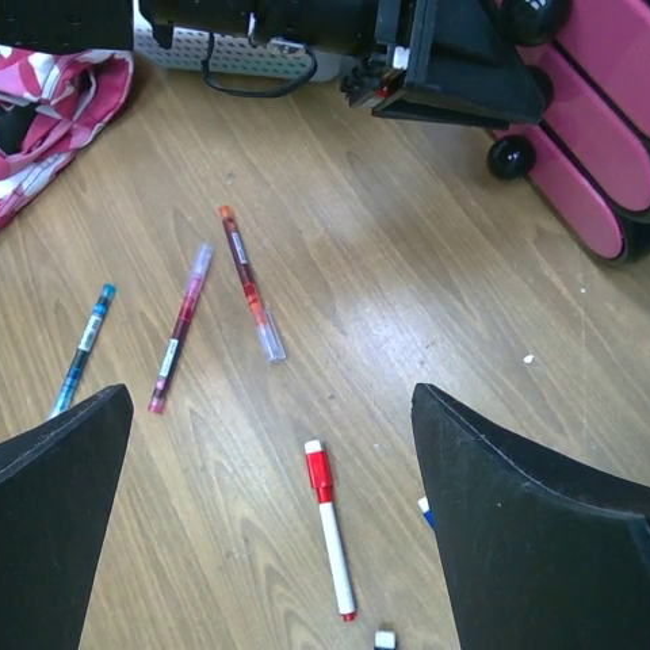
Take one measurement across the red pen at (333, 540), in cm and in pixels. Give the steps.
Physical size ≈ 11.3 cm
Edge pixels: (312, 440), (351, 620)
Size in pixels = √((351 - 312)² + (620 - 440)²) = 184 px
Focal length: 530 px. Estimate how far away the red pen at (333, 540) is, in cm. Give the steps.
Distance = focal length · physical size / size in pixels = 530 · 11.3 / 184 = 32.5 cm
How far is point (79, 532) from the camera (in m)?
0.114
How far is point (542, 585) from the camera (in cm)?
7.5
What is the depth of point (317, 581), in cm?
34.5
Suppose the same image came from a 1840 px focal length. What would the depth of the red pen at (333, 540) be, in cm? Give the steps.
Distance = focal length · physical size / size in pixels = 1840 · 11.3 / 184 = 113.0 cm
